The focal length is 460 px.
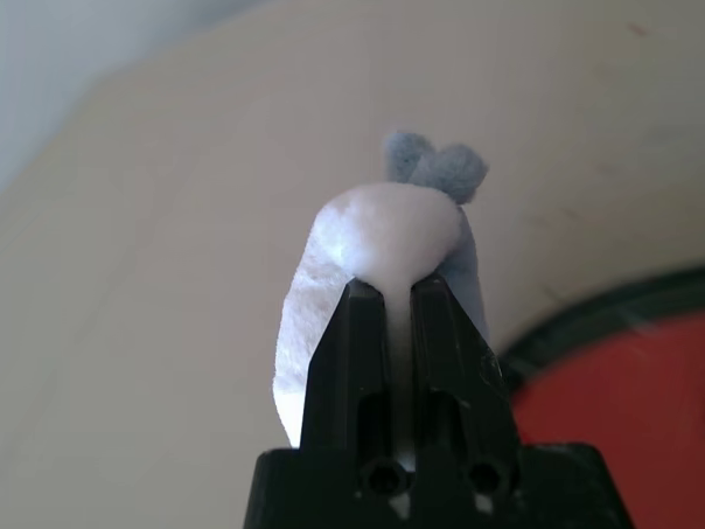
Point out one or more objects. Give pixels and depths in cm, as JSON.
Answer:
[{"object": "small white-and-grey plush", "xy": [383, 236], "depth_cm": 11.9}]

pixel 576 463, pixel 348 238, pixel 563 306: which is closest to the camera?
pixel 576 463

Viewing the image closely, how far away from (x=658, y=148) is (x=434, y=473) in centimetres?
22.1

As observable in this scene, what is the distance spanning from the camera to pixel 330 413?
0.076 metres

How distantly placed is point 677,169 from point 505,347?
11.4cm

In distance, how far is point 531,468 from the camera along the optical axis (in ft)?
0.202

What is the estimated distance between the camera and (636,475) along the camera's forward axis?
14.6cm

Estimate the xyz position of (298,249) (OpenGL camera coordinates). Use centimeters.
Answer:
(-3.6, 1.0, -30.6)

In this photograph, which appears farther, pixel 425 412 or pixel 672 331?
pixel 672 331

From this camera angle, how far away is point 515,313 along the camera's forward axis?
0.204 metres

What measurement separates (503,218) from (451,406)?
0.178 metres

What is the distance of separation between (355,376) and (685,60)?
0.883 ft

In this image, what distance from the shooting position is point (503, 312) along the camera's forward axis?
0.678 ft

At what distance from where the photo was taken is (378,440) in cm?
7.7

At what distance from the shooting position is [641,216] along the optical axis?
201mm

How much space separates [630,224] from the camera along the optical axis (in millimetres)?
201

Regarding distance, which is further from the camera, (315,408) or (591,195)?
(591,195)

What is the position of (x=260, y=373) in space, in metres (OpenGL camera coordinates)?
(-0.051, -0.060, -0.257)
